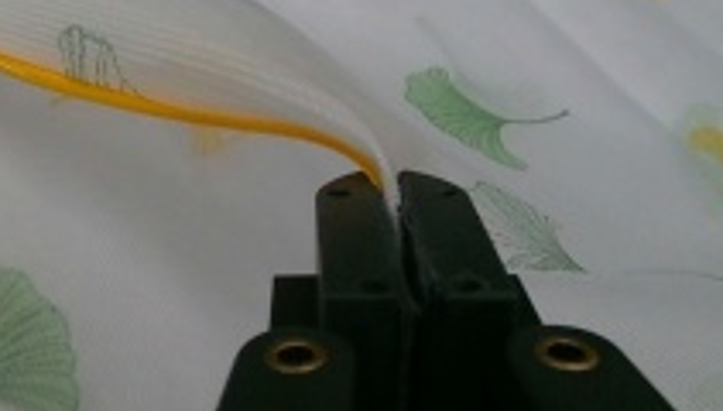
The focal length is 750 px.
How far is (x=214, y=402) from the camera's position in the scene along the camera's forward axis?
174 mm

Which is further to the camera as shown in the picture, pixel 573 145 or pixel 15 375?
pixel 573 145

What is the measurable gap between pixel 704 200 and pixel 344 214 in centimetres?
20.2

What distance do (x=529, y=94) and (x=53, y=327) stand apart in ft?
0.587

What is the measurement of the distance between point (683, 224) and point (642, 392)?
0.666ft

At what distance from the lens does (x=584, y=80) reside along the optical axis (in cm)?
28.2

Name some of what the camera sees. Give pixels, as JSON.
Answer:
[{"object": "fabric", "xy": [392, 193]}]

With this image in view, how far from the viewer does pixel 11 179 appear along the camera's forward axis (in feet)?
0.630

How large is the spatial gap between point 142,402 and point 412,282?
0.338 ft

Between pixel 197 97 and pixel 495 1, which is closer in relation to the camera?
pixel 197 97

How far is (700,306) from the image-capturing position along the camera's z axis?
23.4 centimetres

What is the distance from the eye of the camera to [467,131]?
0.252 m

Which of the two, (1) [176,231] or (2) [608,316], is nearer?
(1) [176,231]

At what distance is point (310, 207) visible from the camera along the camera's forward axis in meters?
0.212

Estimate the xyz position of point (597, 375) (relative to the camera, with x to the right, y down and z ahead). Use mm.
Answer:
(22, 16, 70)

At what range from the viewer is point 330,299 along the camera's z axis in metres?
0.080

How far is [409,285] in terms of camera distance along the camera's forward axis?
0.091 metres

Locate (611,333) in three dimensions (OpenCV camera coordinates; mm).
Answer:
(72, 37, 219)
